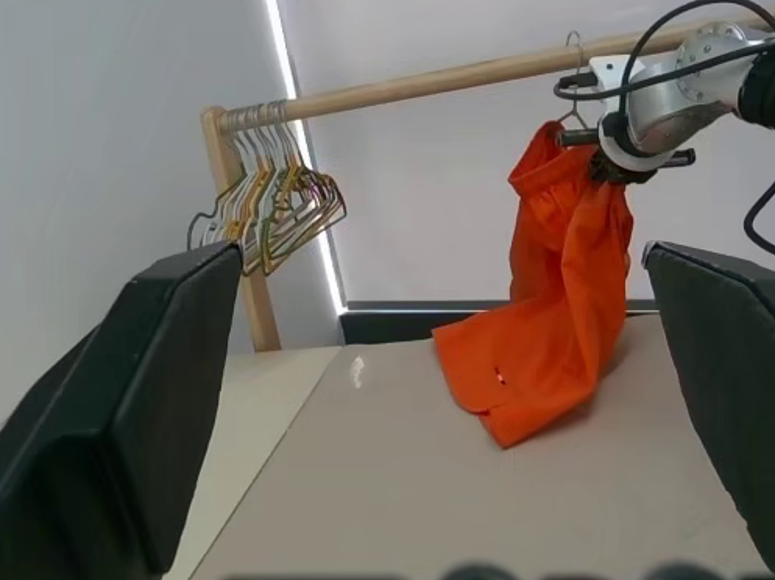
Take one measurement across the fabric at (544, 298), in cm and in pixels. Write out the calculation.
Actual span ≈ 25.1 cm
Endpoints: (483, 424), (600, 184)
Span in the image = √((600 − 483)² + (424 − 184)²) = 267 px
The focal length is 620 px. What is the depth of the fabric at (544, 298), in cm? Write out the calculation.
Depth = focal length × actual span ÷ span in the image = 620 × 25.1 ÷ 267 = 58.3 cm
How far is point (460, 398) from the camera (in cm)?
61.6
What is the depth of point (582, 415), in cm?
54.8
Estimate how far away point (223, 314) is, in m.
0.094
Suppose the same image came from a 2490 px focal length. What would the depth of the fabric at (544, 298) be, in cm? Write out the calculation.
Depth = focal length × actual span ÷ span in the image = 2490 × 25.1 ÷ 267 = 234.1 cm
